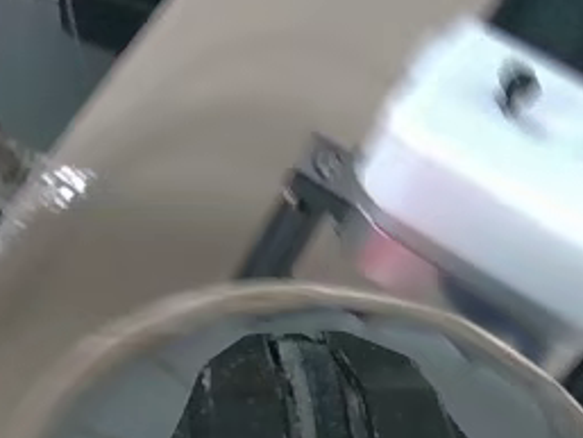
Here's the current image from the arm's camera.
**Question:** What's the z-distance of point (148, 73) from the camera? Report lengths in inches.
**Answer:** Estimated at 13.3 inches.

**Question:** How far into the scene is point (461, 312), counting from the camera? Report lengths in inches.
**Answer:** I'd estimate 4.8 inches.

**Question:** Let me know the depth of point (318, 375). Report lengths in inches.
**Answer:** The camera is 3.1 inches from point (318, 375).

**Question:** distance point (448, 194) and point (148, 73)
Report lengths in inches.
**Answer:** It's about 9.3 inches.

**Question:** In three-dimensional space, how far apart are point (434, 332) and point (318, 375)? Report lengths in inches.
**Answer:** Just about 1.8 inches.

**Question:** How far from the camera would you say point (448, 194) is? Report lengths in inches.
**Answer:** Looks like 4.7 inches.

**Question:** the camera and point (434, 332) more than 7.6 inches apart?
**Answer:** no

